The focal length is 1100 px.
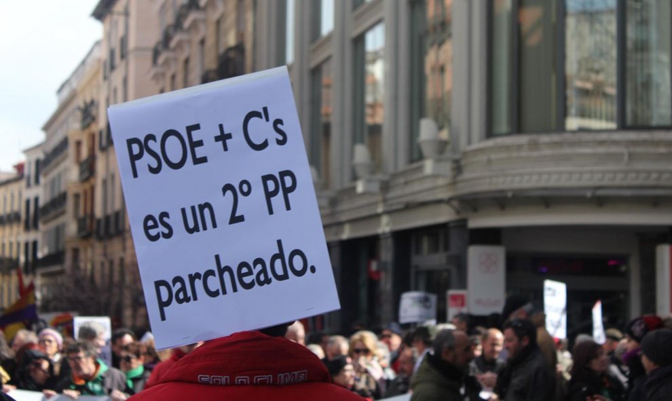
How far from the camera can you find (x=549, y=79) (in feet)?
63.2

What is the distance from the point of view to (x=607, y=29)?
18.9 m

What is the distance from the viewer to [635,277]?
20.6 metres

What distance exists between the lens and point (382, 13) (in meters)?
25.2

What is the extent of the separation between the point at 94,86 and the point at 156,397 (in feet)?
229

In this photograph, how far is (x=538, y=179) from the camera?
18.8 metres

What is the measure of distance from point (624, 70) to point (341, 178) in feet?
35.1

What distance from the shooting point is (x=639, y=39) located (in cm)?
1881

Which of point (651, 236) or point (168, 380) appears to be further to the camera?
point (651, 236)

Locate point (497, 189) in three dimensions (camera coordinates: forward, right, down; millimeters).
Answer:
(19406, 2854, -191)

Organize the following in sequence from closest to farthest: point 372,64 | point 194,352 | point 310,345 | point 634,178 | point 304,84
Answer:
point 194,352, point 310,345, point 634,178, point 372,64, point 304,84

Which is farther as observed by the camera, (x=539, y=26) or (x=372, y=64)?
(x=372, y=64)

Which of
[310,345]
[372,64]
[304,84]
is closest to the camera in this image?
[310,345]

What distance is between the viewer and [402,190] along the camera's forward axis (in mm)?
23641

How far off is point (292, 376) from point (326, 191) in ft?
84.4

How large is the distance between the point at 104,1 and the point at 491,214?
52983mm

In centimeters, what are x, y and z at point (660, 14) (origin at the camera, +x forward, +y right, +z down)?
(1877, 554, -317)

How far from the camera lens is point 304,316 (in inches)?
132

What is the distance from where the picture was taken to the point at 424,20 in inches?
912

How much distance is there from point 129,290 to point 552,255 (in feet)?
83.9

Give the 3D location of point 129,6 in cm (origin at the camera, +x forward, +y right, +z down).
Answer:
(6156, -1152, -1086)

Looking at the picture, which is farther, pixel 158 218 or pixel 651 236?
pixel 651 236

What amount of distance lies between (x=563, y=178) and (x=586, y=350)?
35.0ft
